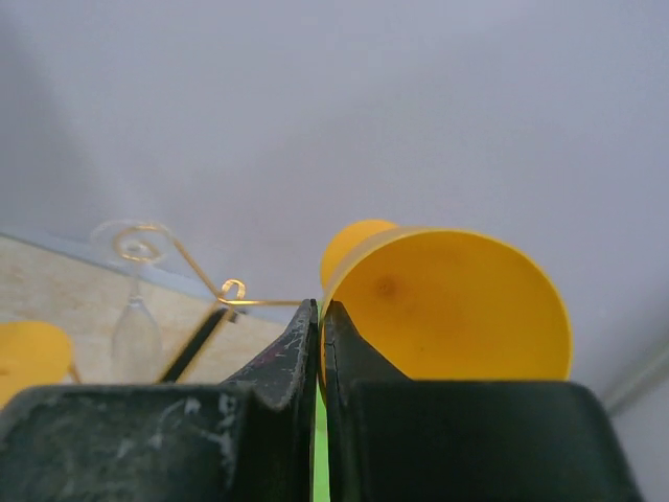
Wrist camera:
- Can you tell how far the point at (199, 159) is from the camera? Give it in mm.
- about 603 millimeters
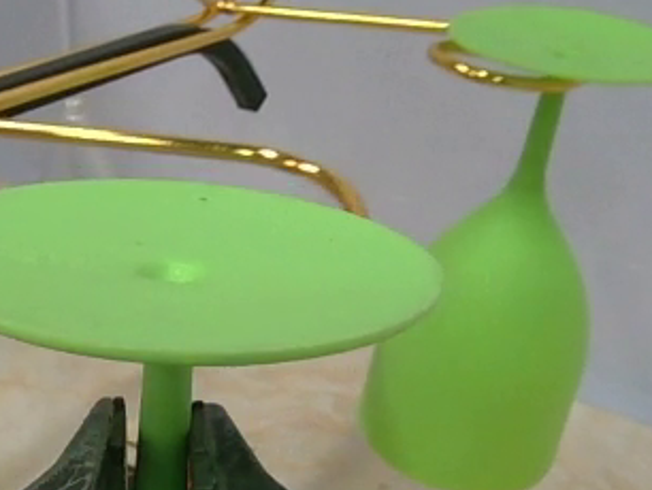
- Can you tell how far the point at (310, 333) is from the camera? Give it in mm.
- about 111 millimeters
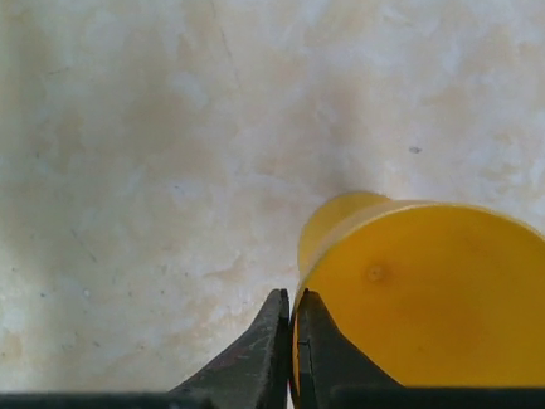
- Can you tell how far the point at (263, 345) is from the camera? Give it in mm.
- about 96 millimeters
